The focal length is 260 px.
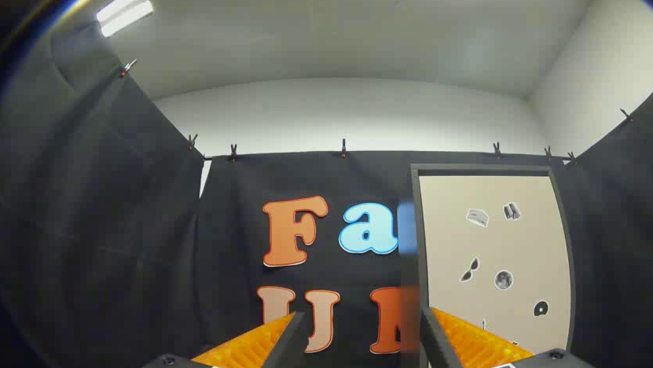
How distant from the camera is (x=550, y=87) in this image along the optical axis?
1.54 meters

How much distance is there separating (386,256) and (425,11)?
6.777ft

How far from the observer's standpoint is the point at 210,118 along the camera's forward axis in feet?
7.35

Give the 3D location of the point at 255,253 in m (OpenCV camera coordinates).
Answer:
(-0.287, 0.306, 0.934)

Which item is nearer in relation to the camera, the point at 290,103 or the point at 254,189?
the point at 254,189

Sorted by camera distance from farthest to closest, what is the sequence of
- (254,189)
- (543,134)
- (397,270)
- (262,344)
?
1. (543,134)
2. (254,189)
3. (397,270)
4. (262,344)

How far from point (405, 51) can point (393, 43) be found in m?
0.15

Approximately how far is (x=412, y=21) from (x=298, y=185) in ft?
5.95

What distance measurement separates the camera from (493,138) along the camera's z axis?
6.039 ft

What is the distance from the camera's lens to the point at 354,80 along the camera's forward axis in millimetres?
2254

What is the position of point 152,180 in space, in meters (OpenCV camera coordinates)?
(-0.647, -0.024, 0.761)

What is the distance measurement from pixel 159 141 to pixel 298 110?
152.0cm

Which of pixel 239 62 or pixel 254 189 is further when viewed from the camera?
pixel 239 62

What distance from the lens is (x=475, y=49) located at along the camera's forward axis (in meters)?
1.68

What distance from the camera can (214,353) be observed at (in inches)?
3.35

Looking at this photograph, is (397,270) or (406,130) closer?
(397,270)

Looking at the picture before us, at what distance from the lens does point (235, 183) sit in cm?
109.7

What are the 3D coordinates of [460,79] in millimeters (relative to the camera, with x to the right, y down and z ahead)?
(1293, -1232, 2062)

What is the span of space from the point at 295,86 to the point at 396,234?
200.5 centimetres

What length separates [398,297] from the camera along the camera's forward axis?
745 millimetres

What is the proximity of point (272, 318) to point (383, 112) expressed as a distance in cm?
193.4

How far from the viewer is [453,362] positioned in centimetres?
7.0

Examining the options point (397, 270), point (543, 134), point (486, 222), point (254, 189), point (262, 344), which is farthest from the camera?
point (543, 134)
